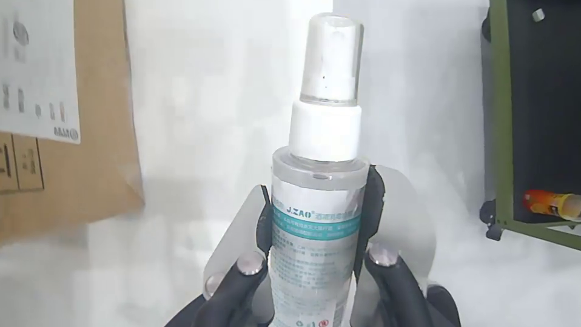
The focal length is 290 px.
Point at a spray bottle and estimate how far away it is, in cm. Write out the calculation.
Location: (321, 175)
Edges: (272, 177), (363, 191)
Apparent span = sqrt((363 - 272)**2 + (191 - 177)**2) = 92 px
Actual span ~ 3.4 cm
Depth = focal length * actual span / apparent span = 290 * 3.4 / 92 = 10.7 cm
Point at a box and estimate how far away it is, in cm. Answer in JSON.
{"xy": [19, 86], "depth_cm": 14.3}
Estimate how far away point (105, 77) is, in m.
0.222
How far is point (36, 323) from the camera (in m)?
0.277
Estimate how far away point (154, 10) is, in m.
0.252
